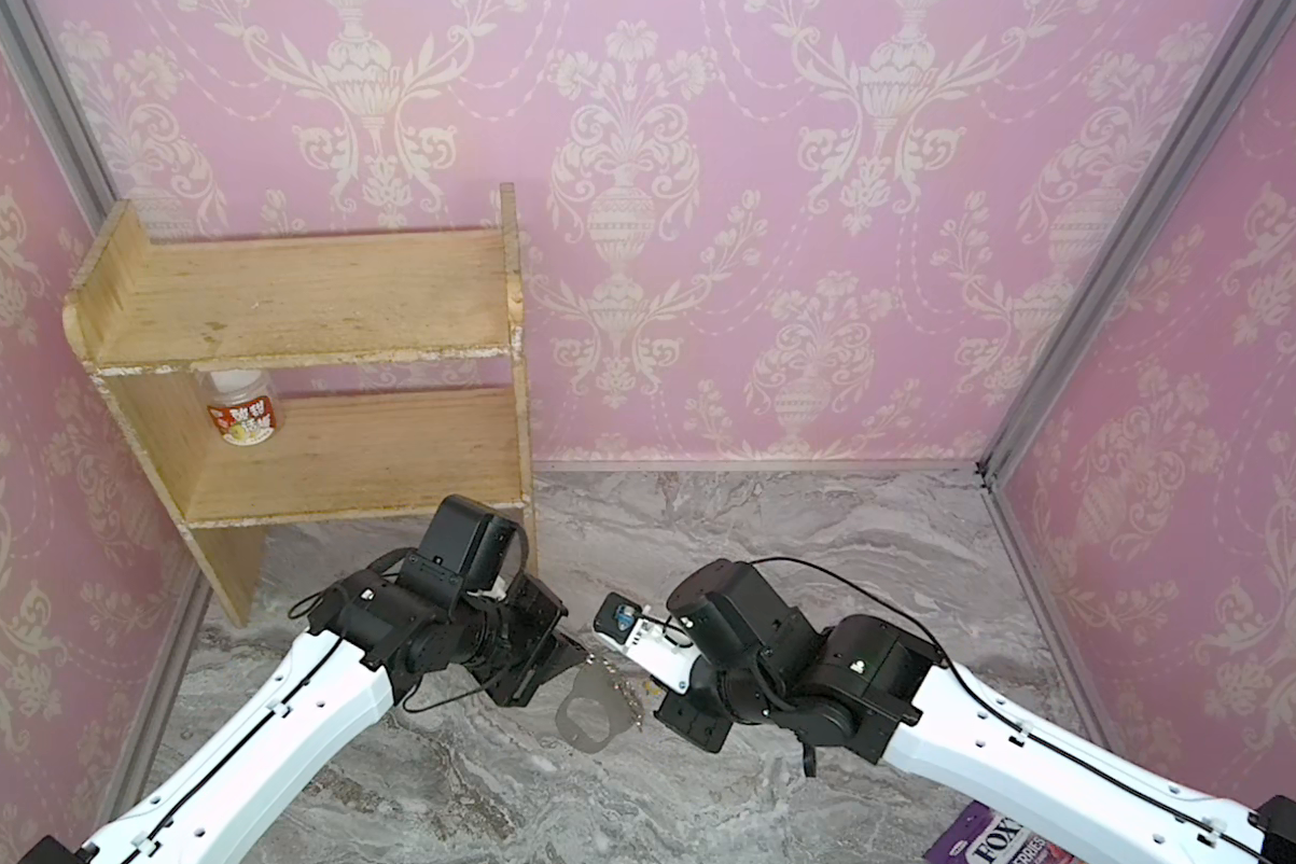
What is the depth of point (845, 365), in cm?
113.4
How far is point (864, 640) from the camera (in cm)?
51.3
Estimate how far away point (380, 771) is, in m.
0.92
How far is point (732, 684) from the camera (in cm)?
59.0
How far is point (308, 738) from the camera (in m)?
0.47
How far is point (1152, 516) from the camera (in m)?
0.95
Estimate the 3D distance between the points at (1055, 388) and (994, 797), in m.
0.86
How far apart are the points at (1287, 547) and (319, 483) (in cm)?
100.1
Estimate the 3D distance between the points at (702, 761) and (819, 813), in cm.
13.7
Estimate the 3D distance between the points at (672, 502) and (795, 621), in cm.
66.0
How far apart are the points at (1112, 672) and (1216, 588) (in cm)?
20.9
